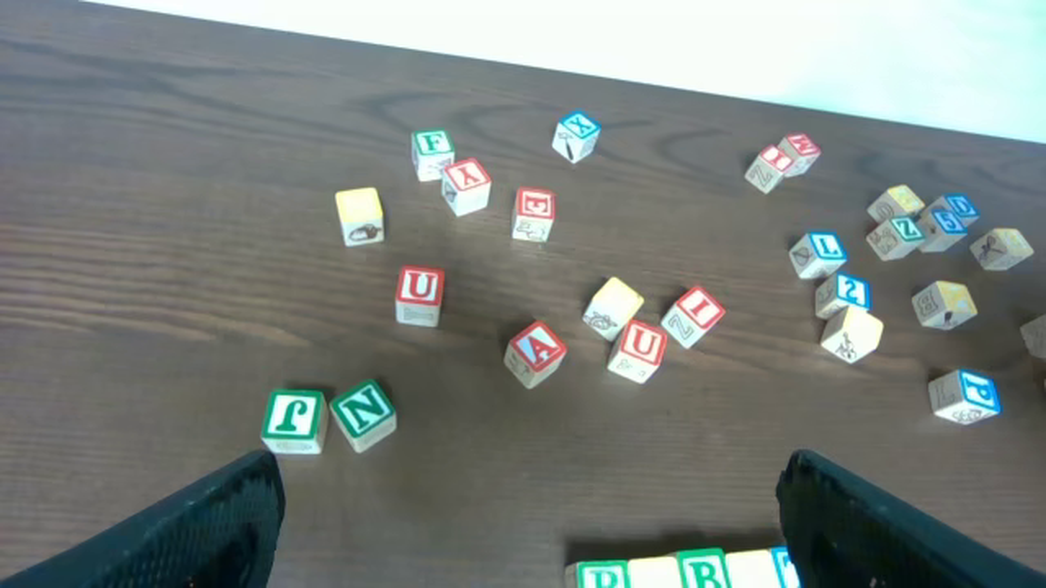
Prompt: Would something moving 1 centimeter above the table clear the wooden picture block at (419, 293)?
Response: no

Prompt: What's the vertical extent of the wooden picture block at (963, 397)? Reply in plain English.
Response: It stands 3 centimeters high.

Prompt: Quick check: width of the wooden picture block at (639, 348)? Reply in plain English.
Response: That'd be about 3 centimeters.

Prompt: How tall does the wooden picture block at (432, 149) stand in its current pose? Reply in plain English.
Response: It stands 3 centimeters high.

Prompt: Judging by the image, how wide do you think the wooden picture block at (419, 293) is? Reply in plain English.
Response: Around 3 centimeters across.

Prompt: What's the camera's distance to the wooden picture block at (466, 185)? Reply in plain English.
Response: 43 centimeters from the camera.

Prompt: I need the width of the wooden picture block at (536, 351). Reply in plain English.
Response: The wooden picture block at (536, 351): about 4 centimeters.

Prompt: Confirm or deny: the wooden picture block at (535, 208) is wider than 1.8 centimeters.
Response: yes

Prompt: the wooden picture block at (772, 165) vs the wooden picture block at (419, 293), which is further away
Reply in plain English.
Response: The wooden picture block at (772, 165) is further.

